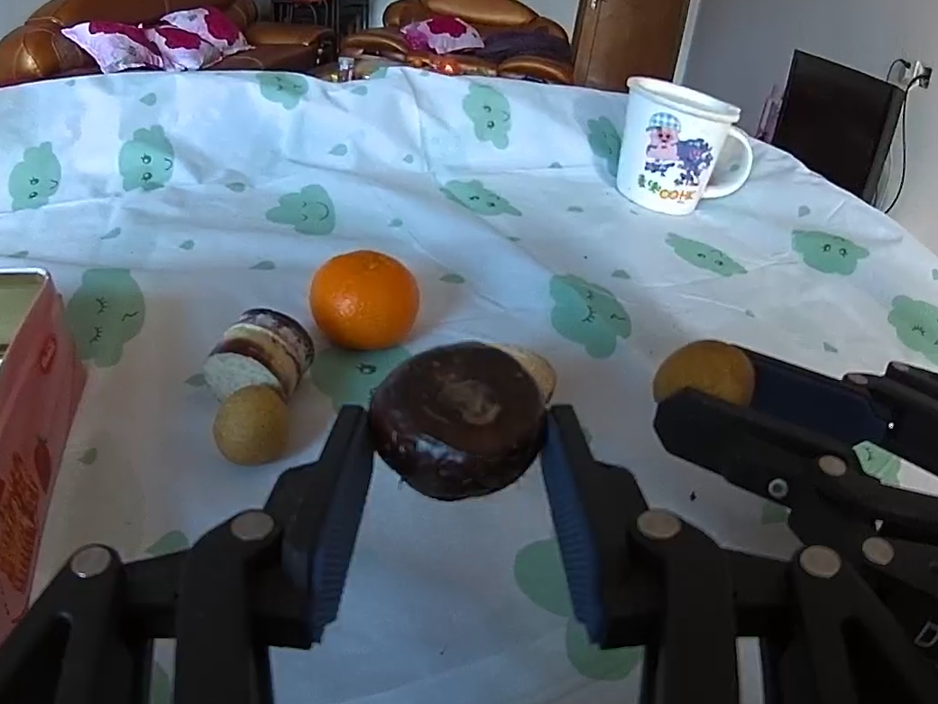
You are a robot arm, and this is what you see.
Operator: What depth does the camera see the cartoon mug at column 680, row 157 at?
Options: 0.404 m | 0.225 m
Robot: 0.404 m
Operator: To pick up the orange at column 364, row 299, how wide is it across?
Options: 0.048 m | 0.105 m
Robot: 0.048 m
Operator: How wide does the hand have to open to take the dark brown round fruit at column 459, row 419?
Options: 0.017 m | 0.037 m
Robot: 0.037 m
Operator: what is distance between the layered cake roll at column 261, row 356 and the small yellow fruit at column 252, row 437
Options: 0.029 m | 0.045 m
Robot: 0.029 m
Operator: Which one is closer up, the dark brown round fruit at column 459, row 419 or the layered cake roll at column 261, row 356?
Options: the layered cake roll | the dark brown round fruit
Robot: the dark brown round fruit
